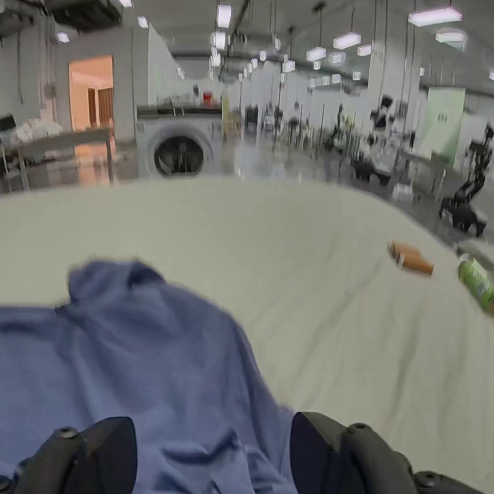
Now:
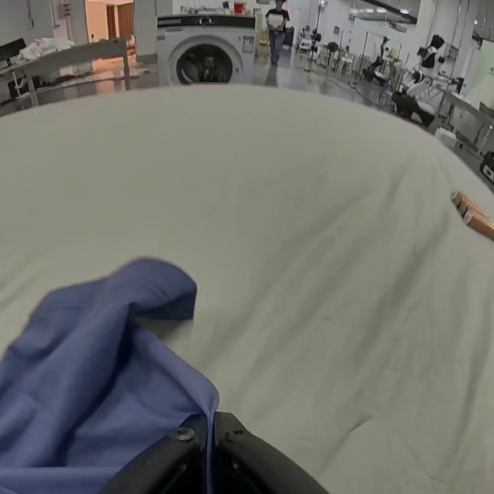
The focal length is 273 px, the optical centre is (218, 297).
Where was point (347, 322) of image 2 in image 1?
[292, 345]
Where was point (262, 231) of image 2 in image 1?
[230, 293]
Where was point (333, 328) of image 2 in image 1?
[282, 349]
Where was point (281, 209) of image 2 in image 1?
[243, 277]
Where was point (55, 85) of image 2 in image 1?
[40, 166]
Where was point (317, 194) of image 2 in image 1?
[270, 264]
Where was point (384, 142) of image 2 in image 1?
[329, 214]
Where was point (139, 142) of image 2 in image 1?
[134, 232]
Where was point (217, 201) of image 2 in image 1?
[198, 275]
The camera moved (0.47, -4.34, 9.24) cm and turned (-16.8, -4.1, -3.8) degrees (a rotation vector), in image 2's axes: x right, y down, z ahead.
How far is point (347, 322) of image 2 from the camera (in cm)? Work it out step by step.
Match in image 1: (292, 345)
Lens distortion: too large to triangulate
Depth ≈ 18.0 cm
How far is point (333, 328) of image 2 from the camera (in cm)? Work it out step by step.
Match in image 1: (282, 349)
Lens distortion: too large to triangulate
Depth ≈ 17.6 cm
